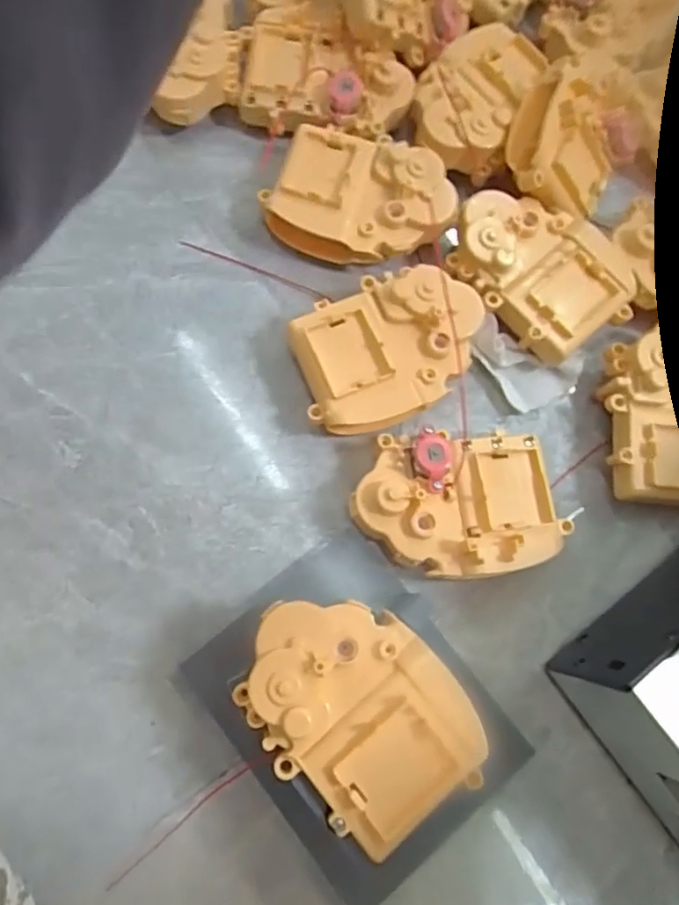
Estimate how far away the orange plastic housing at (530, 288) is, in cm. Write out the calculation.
Edge pixels: (472, 195), (600, 328)
Real span ≈ 10.3 cm
Span in the image = √((600 - 472)² + (328 - 195)²) = 185 px
Focal length ≈ 580 px
Distance = focal length × real span / span in the image = 580 × 10.3 / 185 = 32.3 cm
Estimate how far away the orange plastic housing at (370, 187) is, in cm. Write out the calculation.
Edge pixels: (259, 194), (458, 195)
Real span ≈ 11.2 cm
Span in the image = √((458 - 259)² + (195 - 194)²) = 199 px
Distance = focal length × real span / span in the image = 580 × 11.2 / 199 = 32.6 cm
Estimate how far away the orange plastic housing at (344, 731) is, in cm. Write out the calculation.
Edge pixels: (270, 605), (430, 814)
Real span ≈ 10.5 cm
Span in the image = √((430 - 270)² + (814 - 605)²) = 263 px
Distance = focal length × real span / span in the image = 580 × 10.5 / 263 = 23.2 cm
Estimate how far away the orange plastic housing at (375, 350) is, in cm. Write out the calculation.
Edge pixels: (308, 390), (481, 298)
Real span ≈ 10.4 cm
Span in the image = √((481 - 308)² + (390 - 298)²) = 196 px
Distance = focal length × real span / span in the image = 580 × 10.4 / 196 = 30.8 cm
